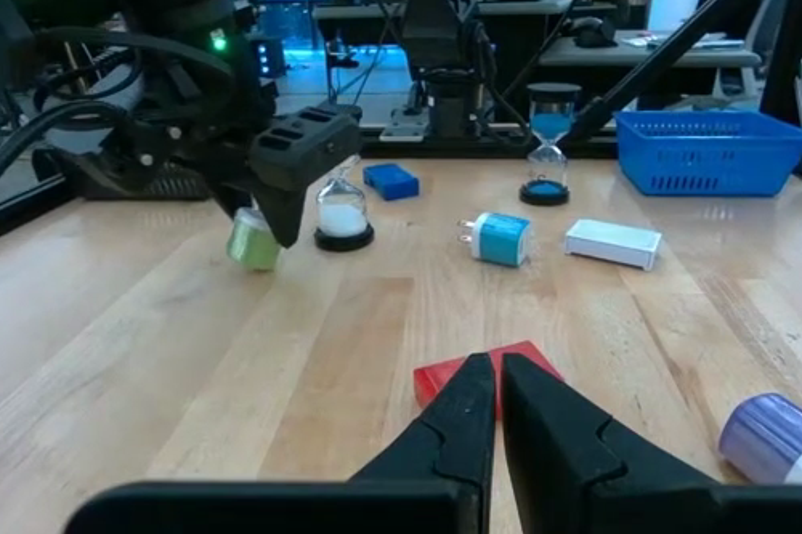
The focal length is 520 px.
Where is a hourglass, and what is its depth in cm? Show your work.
Location: (544, 191)
Opposite edges: (545, 203), (554, 83)
Apparent size = √((554 − 545)² + (203 − 83)²) = 120 px
Physical size ≈ 10.0 cm
Depth = focal length × physical size ÷ apparent size = 520 × 10.0 ÷ 120 = 43.3 cm
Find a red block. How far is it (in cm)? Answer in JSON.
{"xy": [433, 371], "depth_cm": 23.9}
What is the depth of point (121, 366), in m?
0.272
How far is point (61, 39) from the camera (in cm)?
21.9
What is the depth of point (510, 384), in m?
0.092
